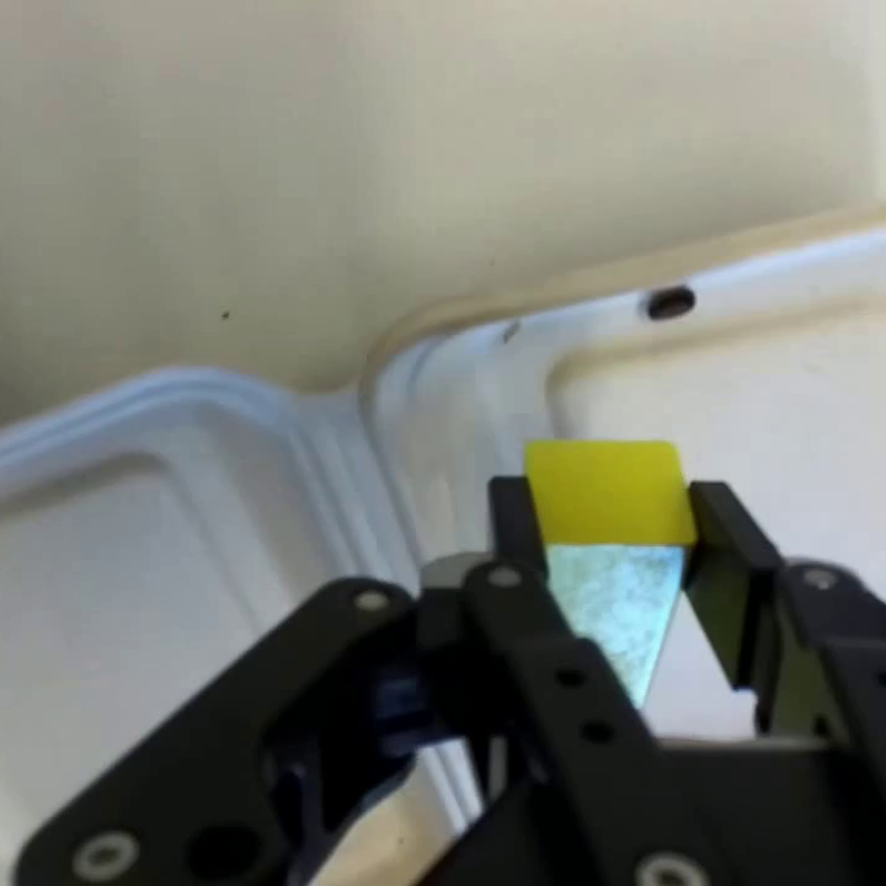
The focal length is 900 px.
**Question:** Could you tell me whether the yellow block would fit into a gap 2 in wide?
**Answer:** yes

